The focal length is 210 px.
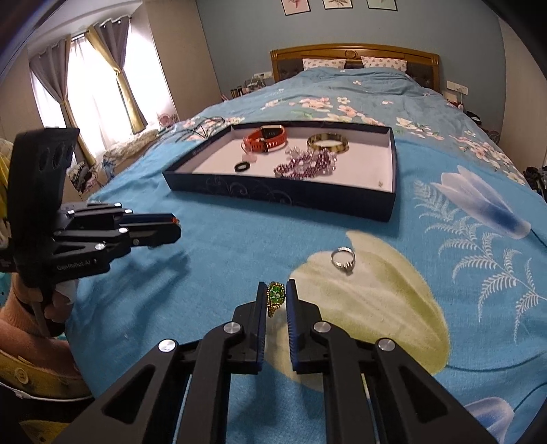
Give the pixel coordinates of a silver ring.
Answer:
(343, 260)

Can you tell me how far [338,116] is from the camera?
1.776 feet

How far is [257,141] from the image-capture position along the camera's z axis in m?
0.295

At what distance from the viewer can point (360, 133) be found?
0.904ft

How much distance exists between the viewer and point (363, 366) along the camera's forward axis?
0.206 ft

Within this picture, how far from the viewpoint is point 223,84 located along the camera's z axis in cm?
229.9

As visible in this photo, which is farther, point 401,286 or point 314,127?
point 314,127

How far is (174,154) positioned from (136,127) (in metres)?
2.330

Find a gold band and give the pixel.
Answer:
(275,296)

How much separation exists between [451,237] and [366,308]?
11.0cm

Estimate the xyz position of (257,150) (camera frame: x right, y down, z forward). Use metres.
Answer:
(-0.027, -0.134, 0.306)

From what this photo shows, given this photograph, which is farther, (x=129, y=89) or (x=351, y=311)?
(x=129, y=89)

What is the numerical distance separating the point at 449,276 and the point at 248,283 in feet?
0.513

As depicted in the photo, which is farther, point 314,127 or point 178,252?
point 314,127

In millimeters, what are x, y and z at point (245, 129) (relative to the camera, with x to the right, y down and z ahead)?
(-56, -203, 362)

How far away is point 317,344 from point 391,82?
1835 millimetres

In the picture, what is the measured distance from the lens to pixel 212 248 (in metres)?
0.185

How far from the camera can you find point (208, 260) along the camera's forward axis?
6.91 inches

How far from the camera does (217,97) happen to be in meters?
2.399
